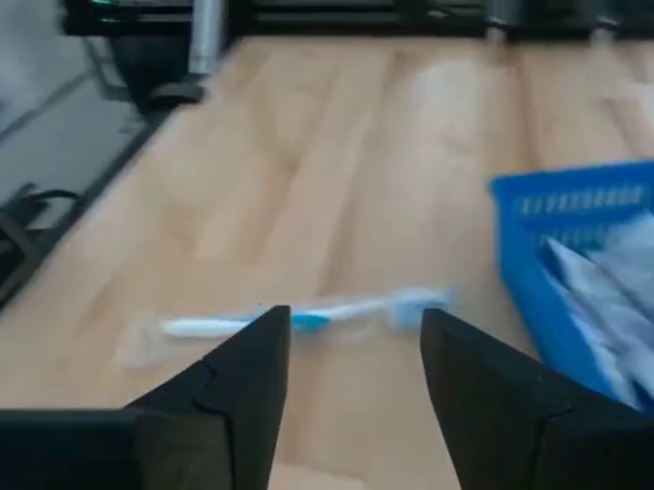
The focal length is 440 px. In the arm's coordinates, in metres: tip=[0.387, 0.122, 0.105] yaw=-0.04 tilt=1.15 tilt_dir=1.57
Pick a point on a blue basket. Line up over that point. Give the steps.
Blue basket: at (564, 204)
Going straight down, the gripper lands at: (370, 480)
Gap right in the picture: about 0.118 m
Gap up in the picture: about 0.130 m
Picture right, in the arm's axes = (cos(yaw), sin(yaw)) = (cos(-0.04), sin(-0.04)) = (0.999, -0.040)
Picture up, in the arm's axes = (-sin(yaw), cos(yaw)) = (0.040, 0.999)
Move = gap right * picture right + gap up * picture up = 0.118 * (0.999, -0.040) + 0.130 * (0.040, 0.999) = (0.123, 0.125) m
Target = tip + move = (0.387, 0.122) + (0.123, 0.125) = (0.510, 0.247) m
Length of the move = sqrt(0.123^2 + 0.125^2) = 0.175 m
Already lined up (within 0.02 m)? 0.175 >= 0.02, so no
